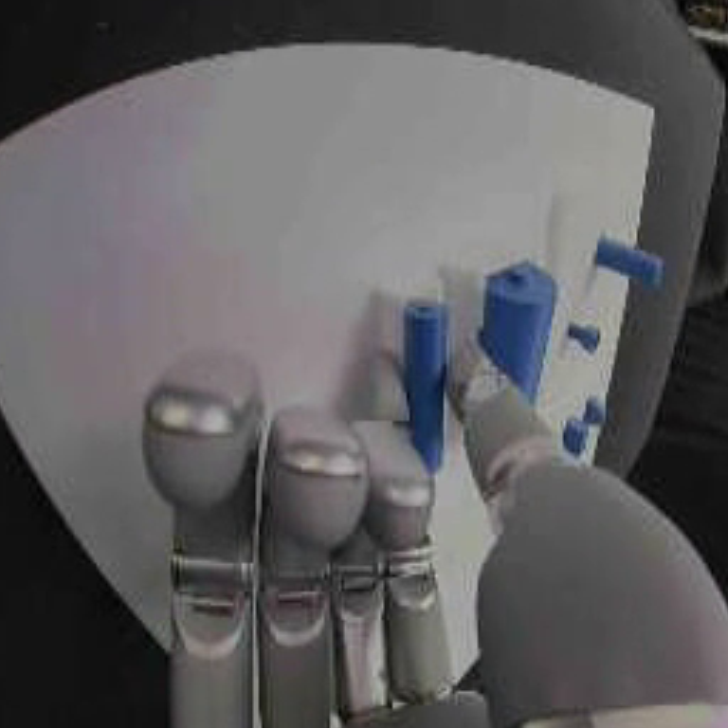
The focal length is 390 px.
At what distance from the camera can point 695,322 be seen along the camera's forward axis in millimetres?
1602

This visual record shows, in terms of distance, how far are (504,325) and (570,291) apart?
4.16 inches

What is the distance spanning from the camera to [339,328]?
0.440 feet

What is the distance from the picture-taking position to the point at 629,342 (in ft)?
1.175

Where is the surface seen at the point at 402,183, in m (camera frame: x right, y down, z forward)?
(0.012, -0.051, 0.132)

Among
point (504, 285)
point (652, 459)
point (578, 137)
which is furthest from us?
point (652, 459)

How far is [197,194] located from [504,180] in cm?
12.4

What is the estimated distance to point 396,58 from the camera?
11.7 cm

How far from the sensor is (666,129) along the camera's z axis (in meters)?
0.264

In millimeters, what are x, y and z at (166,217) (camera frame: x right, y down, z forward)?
(-51, -32, 94)

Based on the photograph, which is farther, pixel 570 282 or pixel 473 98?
pixel 570 282

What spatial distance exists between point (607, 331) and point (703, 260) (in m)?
1.172

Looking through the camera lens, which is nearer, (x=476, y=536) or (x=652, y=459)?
(x=476, y=536)

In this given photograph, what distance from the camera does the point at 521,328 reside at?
13.9 centimetres

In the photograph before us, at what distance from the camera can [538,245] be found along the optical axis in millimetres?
185

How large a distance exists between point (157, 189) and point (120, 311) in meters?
0.026

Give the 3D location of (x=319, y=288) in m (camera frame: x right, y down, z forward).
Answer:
(-0.014, -0.020, 0.125)

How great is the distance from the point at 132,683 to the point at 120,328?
0.110 meters

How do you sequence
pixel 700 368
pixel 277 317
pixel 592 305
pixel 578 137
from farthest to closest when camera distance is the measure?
pixel 700 368
pixel 592 305
pixel 578 137
pixel 277 317

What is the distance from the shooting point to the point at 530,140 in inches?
6.35

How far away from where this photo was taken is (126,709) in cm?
11.5

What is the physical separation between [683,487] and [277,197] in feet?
4.359

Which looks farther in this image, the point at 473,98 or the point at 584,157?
the point at 584,157
